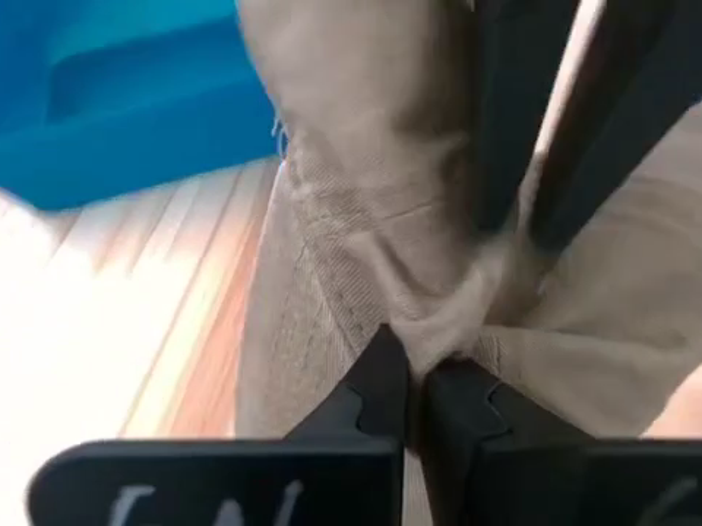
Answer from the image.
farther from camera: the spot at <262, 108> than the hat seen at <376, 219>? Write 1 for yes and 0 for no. 1
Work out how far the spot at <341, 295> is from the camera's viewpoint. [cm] 10.7 centimeters
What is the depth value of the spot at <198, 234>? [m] 0.286 meters
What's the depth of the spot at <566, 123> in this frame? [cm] 8.4 centimeters
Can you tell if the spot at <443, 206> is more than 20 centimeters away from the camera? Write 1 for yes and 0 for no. 0
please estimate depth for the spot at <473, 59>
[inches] 3.6 inches
